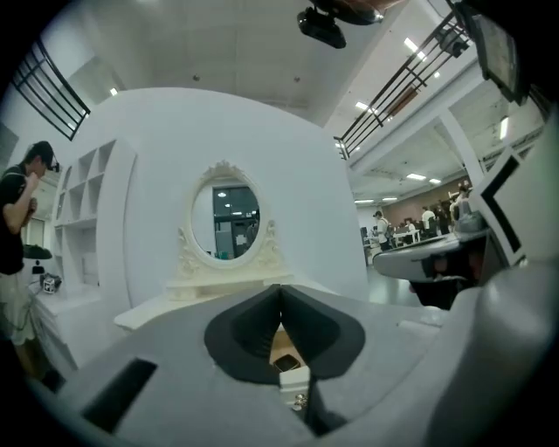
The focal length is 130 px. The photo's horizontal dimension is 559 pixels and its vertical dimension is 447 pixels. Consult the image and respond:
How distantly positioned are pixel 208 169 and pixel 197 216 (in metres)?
0.326

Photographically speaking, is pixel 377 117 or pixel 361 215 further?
pixel 361 215

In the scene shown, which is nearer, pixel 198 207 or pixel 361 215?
pixel 198 207

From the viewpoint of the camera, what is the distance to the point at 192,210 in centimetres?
79.2

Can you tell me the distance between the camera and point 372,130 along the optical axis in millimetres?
2423

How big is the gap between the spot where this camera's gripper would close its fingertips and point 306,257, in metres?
0.833

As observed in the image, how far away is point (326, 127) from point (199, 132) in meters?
5.169

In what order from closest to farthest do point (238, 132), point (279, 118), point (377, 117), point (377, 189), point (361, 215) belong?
point (238, 132) → point (279, 118) → point (377, 117) → point (377, 189) → point (361, 215)

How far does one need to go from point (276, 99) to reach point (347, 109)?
8.267 ft

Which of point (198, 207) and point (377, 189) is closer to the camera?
point (198, 207)

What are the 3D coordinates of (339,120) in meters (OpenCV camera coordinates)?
(2.242, -3.762, 3.948)

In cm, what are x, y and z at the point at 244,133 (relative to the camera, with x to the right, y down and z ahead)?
(-28.8, -73.8, 97.1)

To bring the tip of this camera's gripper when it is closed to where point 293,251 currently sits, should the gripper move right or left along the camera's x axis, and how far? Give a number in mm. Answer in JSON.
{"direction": "right", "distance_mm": 87}

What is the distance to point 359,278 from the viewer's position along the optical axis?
3.108 feet

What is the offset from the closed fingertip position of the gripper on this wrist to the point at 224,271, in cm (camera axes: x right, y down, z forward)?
(-34.6, 26.2, 63.0)

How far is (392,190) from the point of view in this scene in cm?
447.5

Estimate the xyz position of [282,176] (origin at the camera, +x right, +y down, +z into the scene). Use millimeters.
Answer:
(25, -335, 974)

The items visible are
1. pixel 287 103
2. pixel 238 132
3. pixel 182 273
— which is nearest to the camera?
pixel 182 273

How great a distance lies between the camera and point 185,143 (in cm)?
84.0

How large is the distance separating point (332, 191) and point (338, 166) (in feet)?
0.991

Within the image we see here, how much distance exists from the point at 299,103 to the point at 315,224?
17.459ft

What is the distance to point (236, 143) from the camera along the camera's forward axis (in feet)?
3.066

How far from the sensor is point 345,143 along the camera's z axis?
340.5cm

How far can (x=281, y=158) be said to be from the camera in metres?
1.003

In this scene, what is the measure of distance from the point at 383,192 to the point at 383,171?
5.778 feet

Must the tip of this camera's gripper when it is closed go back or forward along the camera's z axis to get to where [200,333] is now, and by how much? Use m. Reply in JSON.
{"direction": "back", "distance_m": 0.070}

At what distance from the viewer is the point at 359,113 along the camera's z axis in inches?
135.76
